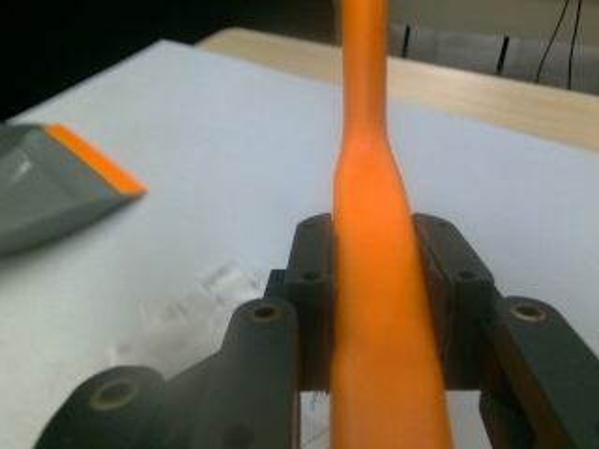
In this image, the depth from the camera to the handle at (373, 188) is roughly 91 mm.
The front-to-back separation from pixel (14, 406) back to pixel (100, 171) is 126 mm.
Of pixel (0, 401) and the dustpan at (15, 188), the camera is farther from the dustpan at (15, 188).
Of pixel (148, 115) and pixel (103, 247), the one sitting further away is pixel (148, 115).
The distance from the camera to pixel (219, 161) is 316 mm.
